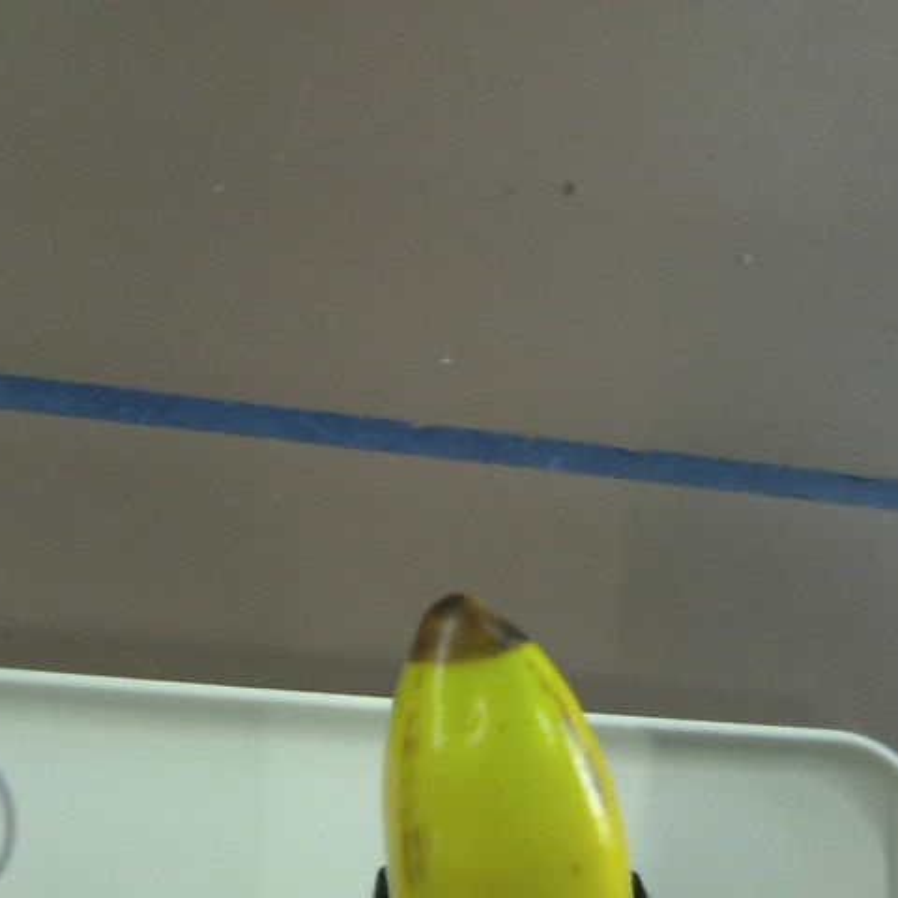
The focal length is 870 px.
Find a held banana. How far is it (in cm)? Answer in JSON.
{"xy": [506, 788], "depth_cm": 13.4}
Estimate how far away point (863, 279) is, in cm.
28.2
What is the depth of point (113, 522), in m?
0.237
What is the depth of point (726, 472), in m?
0.266
